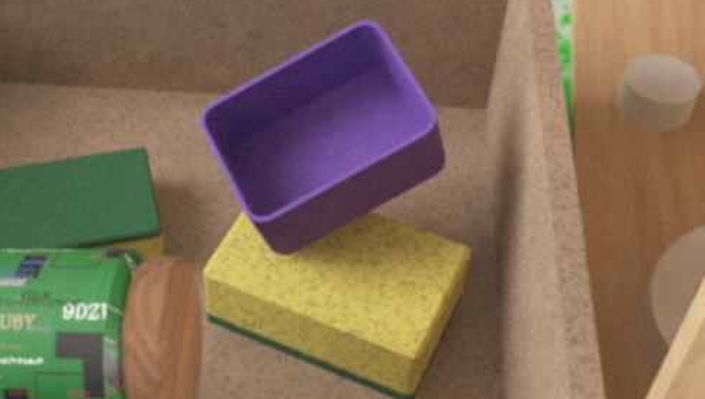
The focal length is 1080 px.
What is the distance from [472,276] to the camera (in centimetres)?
55.3

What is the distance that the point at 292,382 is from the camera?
50.6 cm

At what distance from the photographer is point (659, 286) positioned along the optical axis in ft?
1.690

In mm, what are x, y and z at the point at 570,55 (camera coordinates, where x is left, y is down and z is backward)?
(-133, -88, -676)

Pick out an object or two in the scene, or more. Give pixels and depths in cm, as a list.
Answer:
- jar (19,344): 35.8 cm
- sponge (68,205): 53.4 cm

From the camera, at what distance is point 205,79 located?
2.046ft

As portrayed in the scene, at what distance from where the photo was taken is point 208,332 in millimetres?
521

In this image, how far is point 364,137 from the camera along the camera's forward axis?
51.7cm

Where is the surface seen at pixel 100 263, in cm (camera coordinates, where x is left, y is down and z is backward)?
(8.8, 2.2, -37.4)

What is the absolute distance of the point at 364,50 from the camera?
0.514 metres

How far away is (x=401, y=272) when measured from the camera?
50.2 cm
